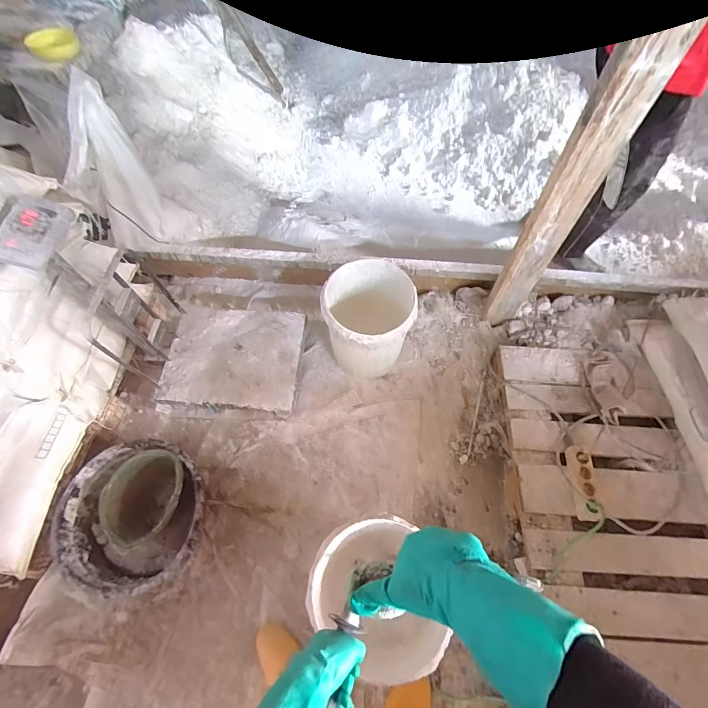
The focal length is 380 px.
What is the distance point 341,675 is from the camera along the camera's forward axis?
0.541 m

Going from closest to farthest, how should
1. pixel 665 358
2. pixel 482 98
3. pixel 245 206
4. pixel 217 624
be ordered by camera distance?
pixel 217 624 → pixel 665 358 → pixel 245 206 → pixel 482 98

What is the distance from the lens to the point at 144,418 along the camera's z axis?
4.769 feet

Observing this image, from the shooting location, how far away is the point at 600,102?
816 millimetres

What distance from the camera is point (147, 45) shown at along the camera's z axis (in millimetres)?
1859

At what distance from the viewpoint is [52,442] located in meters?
1.200

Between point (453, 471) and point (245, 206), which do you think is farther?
point (245, 206)

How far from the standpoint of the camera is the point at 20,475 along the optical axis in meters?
1.119

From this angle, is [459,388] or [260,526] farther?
[459,388]

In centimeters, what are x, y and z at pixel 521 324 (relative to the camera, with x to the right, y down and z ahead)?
(65.9, -11.6, 150.3)

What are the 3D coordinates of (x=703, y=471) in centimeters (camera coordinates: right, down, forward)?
(102.1, 34.3, 111.5)

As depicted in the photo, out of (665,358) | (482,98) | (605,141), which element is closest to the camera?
(605,141)

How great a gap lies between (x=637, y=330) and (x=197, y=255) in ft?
5.586

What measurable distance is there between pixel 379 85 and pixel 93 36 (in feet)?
4.903

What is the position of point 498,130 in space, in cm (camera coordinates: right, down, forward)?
(75.1, -116.3, 198.9)

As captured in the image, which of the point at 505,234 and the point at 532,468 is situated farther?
the point at 505,234

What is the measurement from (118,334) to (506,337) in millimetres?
1464

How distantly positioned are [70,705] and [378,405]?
4.120 feet

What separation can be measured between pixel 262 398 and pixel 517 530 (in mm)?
950

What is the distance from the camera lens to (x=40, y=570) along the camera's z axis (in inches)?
45.49

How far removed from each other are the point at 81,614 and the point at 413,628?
0.987 metres

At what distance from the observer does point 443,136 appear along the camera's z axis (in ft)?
6.838

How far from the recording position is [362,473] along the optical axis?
1327 millimetres
